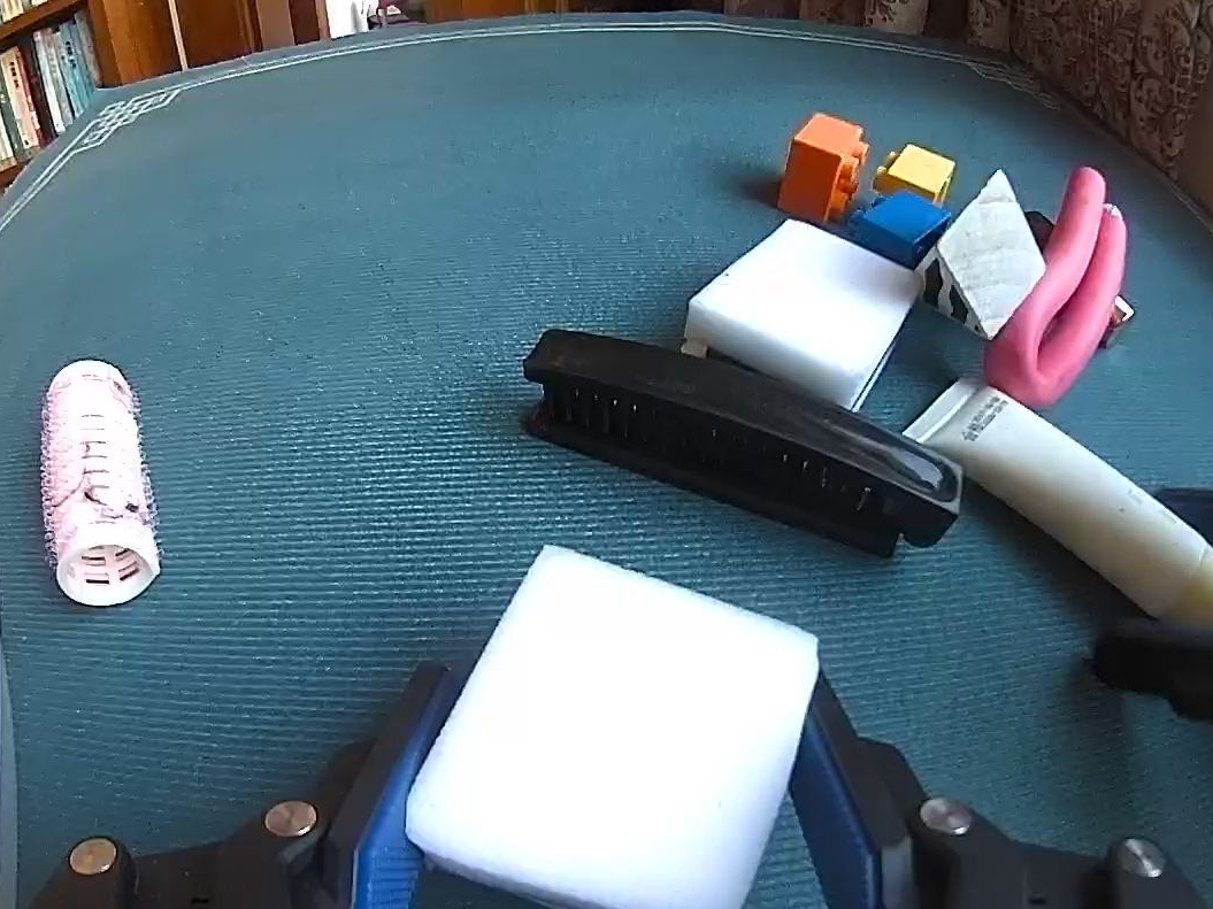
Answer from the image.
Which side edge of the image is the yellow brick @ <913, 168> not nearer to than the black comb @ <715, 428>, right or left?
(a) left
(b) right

(a)

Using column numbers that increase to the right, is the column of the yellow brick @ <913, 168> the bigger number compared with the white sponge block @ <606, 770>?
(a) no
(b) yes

(b)

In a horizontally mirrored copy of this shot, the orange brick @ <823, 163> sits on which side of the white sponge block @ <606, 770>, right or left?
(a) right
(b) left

(b)

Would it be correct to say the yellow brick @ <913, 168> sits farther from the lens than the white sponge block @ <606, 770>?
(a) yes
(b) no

(a)

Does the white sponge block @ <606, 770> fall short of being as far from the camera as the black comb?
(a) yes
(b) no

(a)

